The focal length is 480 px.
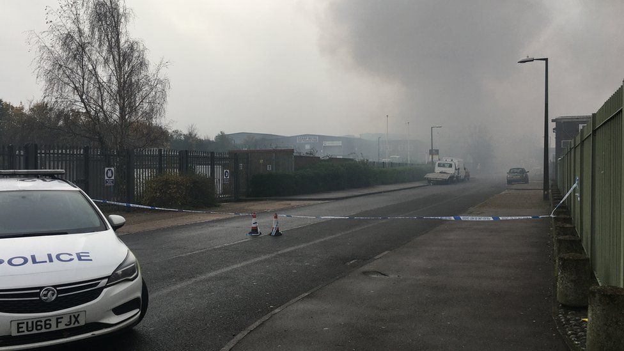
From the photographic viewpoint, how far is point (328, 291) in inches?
261

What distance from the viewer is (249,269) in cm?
816

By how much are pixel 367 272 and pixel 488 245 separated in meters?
3.79

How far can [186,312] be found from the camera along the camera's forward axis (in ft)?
18.8

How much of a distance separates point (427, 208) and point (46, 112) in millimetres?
16844

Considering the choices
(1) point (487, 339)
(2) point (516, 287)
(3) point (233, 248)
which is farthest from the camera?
(3) point (233, 248)

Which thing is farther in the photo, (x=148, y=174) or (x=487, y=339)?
(x=148, y=174)

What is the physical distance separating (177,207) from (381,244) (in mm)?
10690

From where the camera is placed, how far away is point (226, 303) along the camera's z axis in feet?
20.1

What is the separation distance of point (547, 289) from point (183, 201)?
1501cm

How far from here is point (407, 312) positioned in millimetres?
5633

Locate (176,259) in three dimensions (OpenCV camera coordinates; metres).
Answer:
(-2.57, 1.59, 9.16)

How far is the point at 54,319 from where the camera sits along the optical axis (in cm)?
392

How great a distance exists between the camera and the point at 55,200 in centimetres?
572

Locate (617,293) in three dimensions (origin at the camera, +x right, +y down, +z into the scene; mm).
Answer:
(2339, 906, 3697)

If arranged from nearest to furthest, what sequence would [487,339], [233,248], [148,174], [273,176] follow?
[487,339] < [233,248] < [148,174] < [273,176]

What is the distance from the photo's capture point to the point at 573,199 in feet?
35.2

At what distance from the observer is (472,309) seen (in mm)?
5738

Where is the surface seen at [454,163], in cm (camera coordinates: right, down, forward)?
(1433, -116, 4862)

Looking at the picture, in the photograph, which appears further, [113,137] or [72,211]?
[113,137]

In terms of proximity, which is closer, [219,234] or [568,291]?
[568,291]

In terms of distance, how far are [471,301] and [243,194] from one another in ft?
66.8

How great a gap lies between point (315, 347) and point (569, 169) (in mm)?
10980
